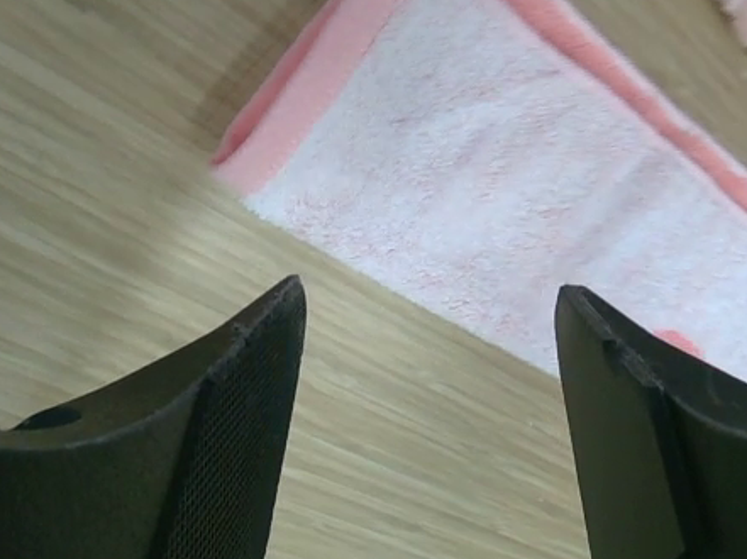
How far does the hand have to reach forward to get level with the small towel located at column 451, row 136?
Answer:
4 in
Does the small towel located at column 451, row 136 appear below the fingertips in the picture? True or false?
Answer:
false
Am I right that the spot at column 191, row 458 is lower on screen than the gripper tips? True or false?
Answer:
true
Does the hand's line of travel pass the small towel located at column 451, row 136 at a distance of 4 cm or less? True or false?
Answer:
false
